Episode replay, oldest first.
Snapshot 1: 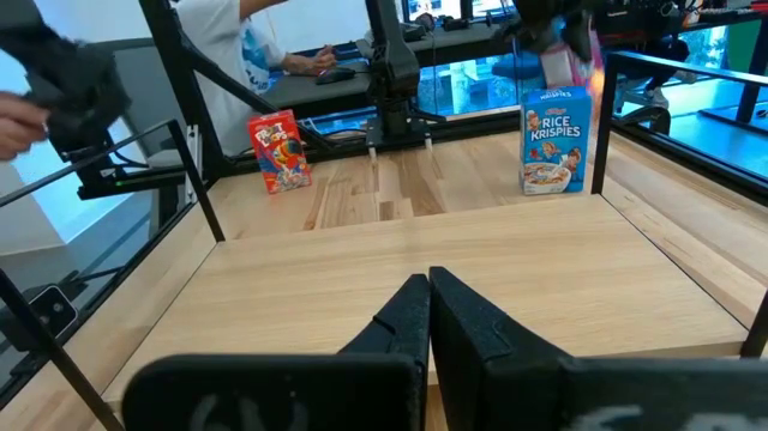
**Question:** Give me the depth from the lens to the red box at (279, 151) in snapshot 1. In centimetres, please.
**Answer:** I'd say 62.4 cm.

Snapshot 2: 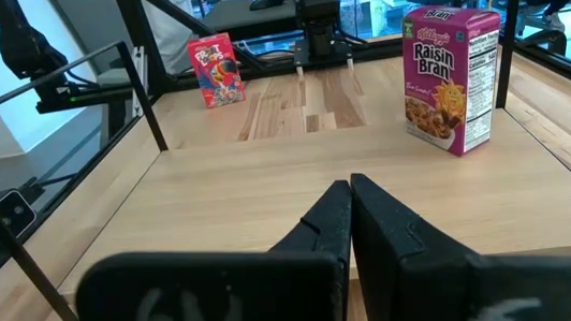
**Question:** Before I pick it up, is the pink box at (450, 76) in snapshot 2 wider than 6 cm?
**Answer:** Yes.

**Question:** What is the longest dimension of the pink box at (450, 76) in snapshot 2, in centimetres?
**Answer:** It measures roughly 13.0 cm.

